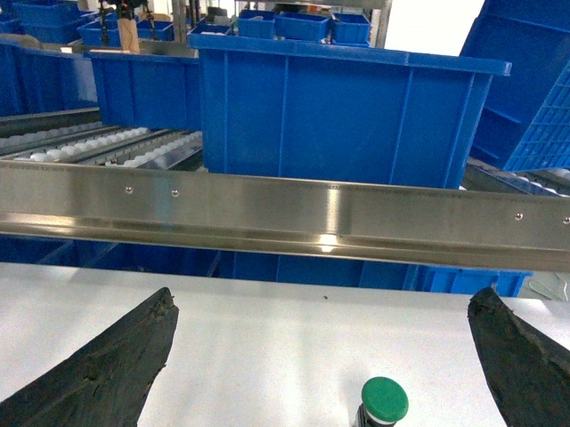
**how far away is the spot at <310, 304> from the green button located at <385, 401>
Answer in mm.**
Roughly 213 millimetres.

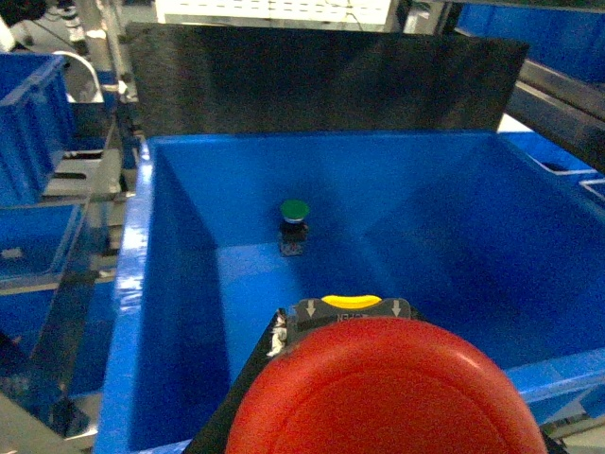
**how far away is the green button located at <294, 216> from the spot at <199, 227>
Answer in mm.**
Roughly 124 millimetres.

